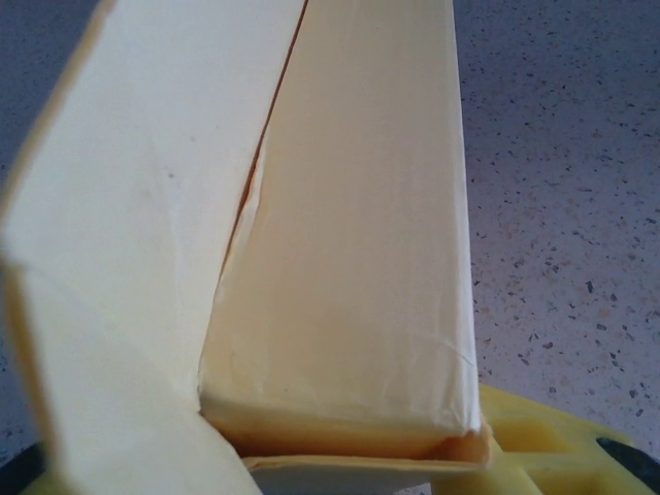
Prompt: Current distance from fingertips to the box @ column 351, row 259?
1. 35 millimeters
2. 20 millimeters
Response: 1.

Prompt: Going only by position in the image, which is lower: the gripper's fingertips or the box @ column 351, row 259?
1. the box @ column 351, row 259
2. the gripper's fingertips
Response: 2.

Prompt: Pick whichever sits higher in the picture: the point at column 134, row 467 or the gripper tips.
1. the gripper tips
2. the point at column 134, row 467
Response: 1.

